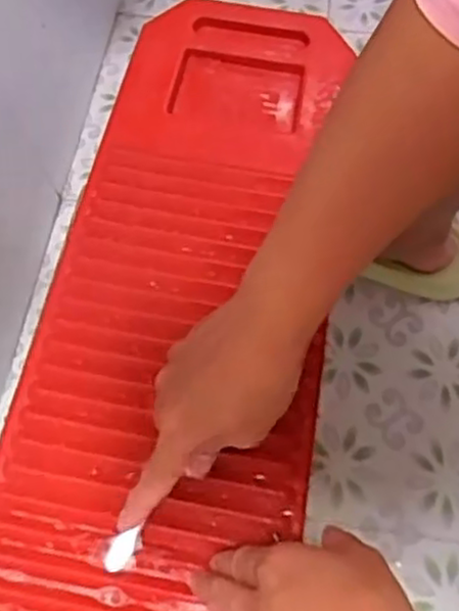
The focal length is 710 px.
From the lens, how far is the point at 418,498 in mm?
736

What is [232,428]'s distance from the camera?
1.323ft

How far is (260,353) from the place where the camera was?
1.255ft

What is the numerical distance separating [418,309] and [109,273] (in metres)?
0.396

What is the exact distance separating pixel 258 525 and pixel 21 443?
0.508 ft

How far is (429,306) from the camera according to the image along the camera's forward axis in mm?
787

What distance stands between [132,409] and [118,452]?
0.027m

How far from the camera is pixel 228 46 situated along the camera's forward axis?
0.611 metres

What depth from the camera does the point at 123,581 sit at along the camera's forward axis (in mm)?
463

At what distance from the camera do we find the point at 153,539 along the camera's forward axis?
469 millimetres

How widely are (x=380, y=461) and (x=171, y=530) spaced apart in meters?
0.333

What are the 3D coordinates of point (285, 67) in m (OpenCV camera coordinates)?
(0.050, -0.212, 0.604)

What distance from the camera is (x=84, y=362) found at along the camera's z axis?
19.60 inches

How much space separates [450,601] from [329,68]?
1.581ft

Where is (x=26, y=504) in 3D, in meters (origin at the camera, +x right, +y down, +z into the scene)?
(-0.123, 0.114, 0.472)

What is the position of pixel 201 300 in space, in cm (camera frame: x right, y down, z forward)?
(-2.0, -0.7, 51.8)

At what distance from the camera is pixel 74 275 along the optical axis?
0.518 meters

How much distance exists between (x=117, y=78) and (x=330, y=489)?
22.67 inches
